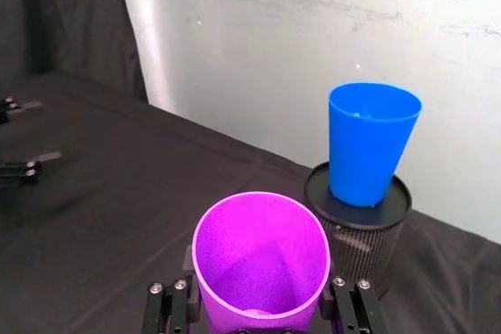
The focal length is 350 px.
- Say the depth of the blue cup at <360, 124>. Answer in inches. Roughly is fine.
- 9 in or so.
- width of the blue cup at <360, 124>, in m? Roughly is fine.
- Somewhere near 0.05 m.
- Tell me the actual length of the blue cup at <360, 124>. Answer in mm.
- Approximately 97 mm.
